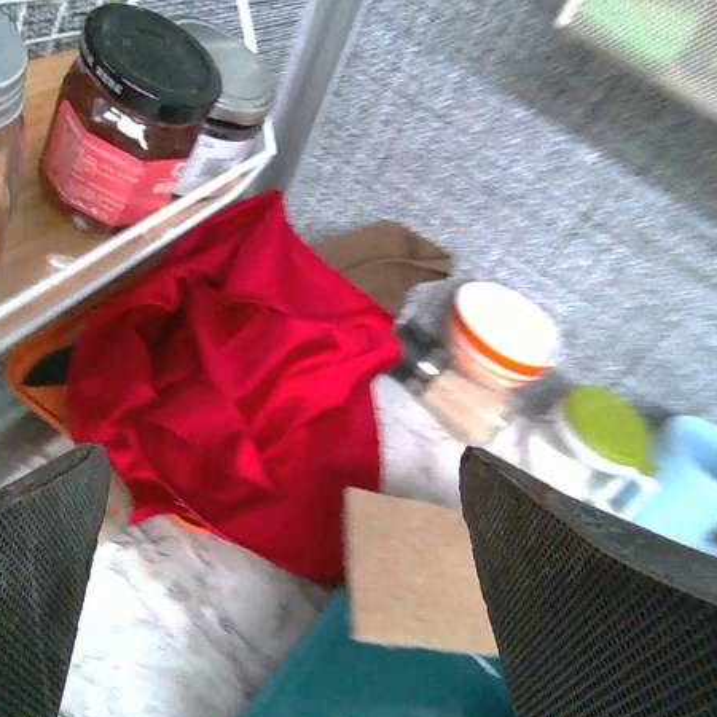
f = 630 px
Input: When adding a border on one side to centre the jar located at x=121, y=118, which side is left without a border, left or right?
A) left B) right
Output: B) right
Input: Reading the camera's view from left to right, is the gripper reached after the jar located at x=121, y=118?
A) no B) yes
Output: B) yes
